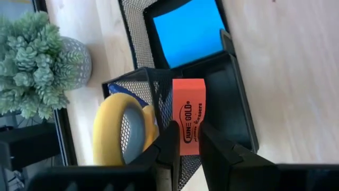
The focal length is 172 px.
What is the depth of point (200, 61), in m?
0.193
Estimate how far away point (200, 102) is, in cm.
10.1
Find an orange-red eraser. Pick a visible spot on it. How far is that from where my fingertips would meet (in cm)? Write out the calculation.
Where the fingertips would meet: pixel (186, 127), depth: about 11.0 cm
Orange-red eraser: pixel (188, 114), depth: about 10.3 cm
Forward = object depth - fingertip depth = 10.3 - 11.0 = -0.7 cm
Right of the fingertips: about 0.1 cm
Down from the fingertips: about -0.9 cm
Distance = sqrt(forward^2 + right^2 + down^2) = sqrt((-0.7)^2 + 0.1^2 + (-0.9)^2) = 1.1 cm
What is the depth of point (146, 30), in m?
0.234
